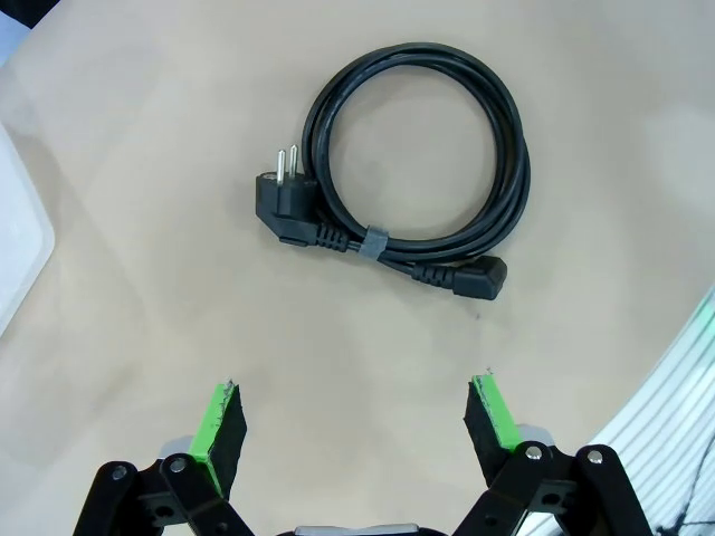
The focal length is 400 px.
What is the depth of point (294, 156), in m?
0.252
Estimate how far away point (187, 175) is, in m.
0.251
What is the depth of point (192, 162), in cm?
25.1
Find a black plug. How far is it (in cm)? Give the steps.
Position in the image: (284, 198)
Edge pixels: (267, 225), (315, 199)
Size in the image = √((315 - 267)² + (225 - 199)²) = 55 px
Real size ≈ 3.3 cm
Distance from the camera = focal length · real size / size in the image = 400 · 3.3 / 55 = 24.0 cm
